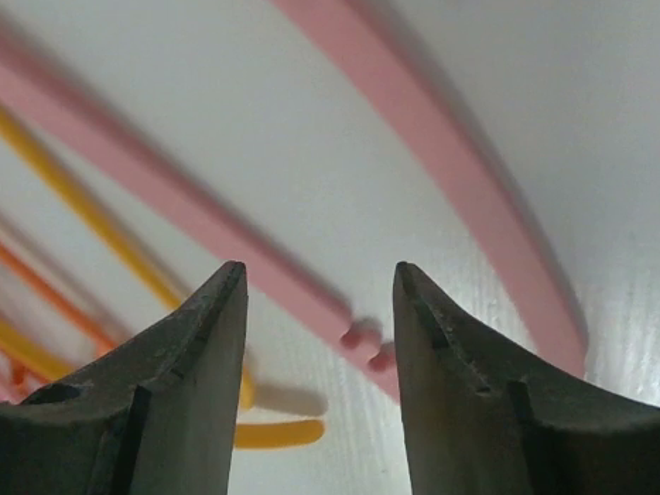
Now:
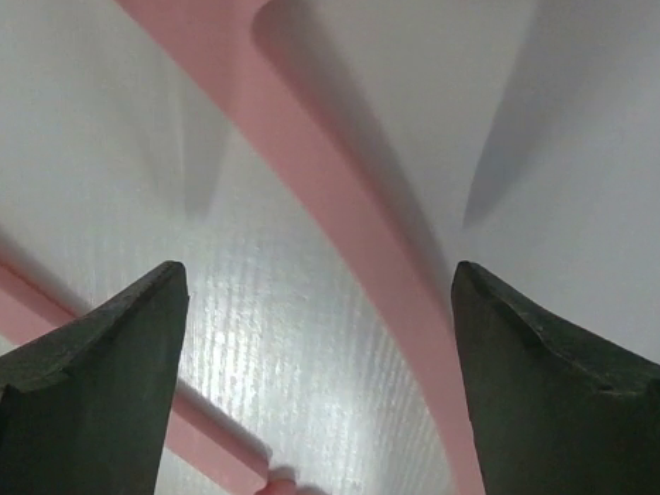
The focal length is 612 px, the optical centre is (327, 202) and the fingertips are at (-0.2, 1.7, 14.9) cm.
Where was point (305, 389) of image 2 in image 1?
[379, 241]
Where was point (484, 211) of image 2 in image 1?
out of view
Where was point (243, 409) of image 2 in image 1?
[328, 261]
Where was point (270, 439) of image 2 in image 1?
[350, 288]
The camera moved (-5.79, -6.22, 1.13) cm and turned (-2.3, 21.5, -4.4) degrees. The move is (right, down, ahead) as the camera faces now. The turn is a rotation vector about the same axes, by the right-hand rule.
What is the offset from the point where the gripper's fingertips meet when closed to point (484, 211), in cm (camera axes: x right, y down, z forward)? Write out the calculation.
In image 1: out of view, so can't triangulate
Estimated depth ~ 15.5 cm
Right of the camera = (x - centre x) * depth / focal length = (484 - 327) * 15.5 / 612 = 4.0 cm
Down from the camera = (y - centre y) * depth / focal length = (211 - 202) * 15.5 / 612 = 0.2 cm
Offset = (right, down, depth) - fingertips = (4.0, 0.2, 15.5) - (-0.2, 1.7, 14.9) = (4.2, -1.5, 0.6) cm
Would closing now pinch that exact spot? maybe
